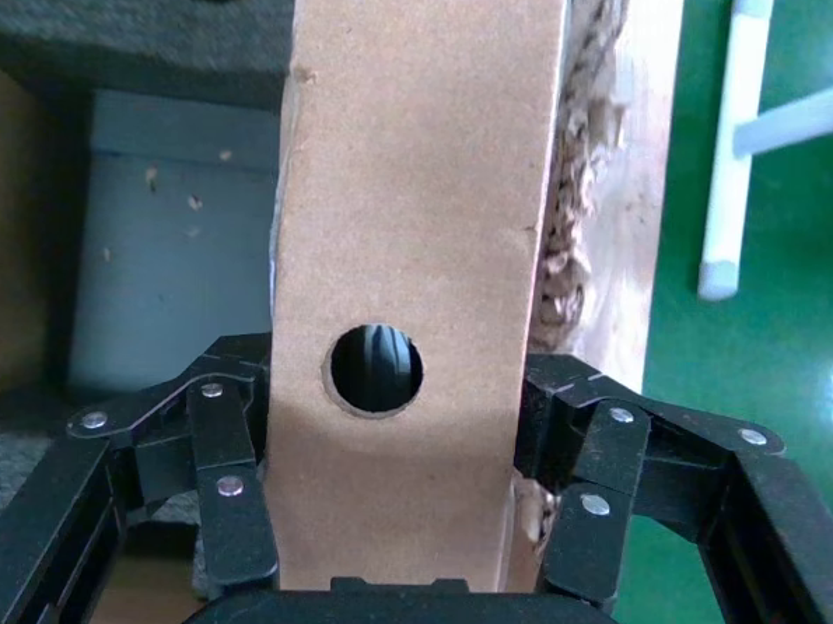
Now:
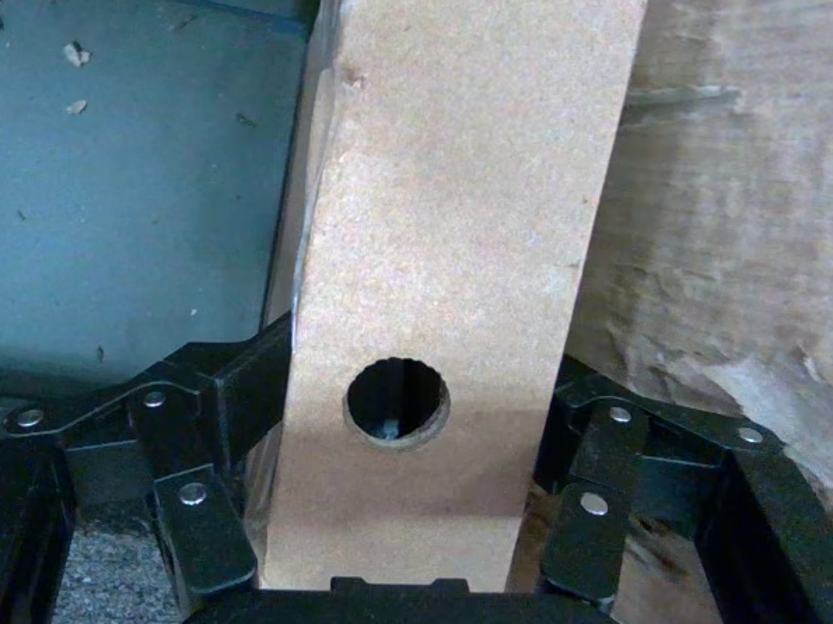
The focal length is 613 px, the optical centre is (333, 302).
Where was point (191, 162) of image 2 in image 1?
[261, 261]
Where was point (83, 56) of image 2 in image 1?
[198, 204]
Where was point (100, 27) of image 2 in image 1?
[208, 187]
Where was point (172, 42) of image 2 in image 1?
[249, 193]
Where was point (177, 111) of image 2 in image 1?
[252, 231]
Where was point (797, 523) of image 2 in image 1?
on the gripper
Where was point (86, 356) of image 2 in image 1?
hidden
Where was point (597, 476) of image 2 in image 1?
on the gripper
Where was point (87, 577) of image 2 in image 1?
hidden
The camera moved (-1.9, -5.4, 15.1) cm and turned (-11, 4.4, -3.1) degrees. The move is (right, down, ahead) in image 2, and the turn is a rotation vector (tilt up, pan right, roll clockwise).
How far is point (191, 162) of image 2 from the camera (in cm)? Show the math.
Match in image 1: (261, 261)
Lens distortion: small
With the camera's turn undone = (261, 261) rotated by (11, -4.4, 3.1) degrees = (215, 133)
Parallax in y = 133 - 162 = -29 px
Pixels from centre = 133 - 302 = -169 px
Depth = (focal length * move down - pixels from centre * move ahead) / parallax = (613 * (-5.4) - (-169) * 15.1) / (-29) = (-3310.2 - (-2551.9)) / (-29) = -758.3 / (-29) = 26.1 cm
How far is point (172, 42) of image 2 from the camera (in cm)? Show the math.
Match in image 1: (249, 193)
Lens distortion: small
With the camera's turn undone = (249, 193) rotated by (11, -4.4, 3.1) degrees = (204, 57)
Parallax in x = 204 - 172 = 32 px
Pixels from centre = 204 - 333 = -129 px
Depth = (focal length * move right - pixels from centre * move ahead) / parallax = (613 * (-1.9) - (-129) * 15.1) / 32 = (-1164.7 - (-1947.9)) / 32 = 783.2 / 32 = 24.5 cm
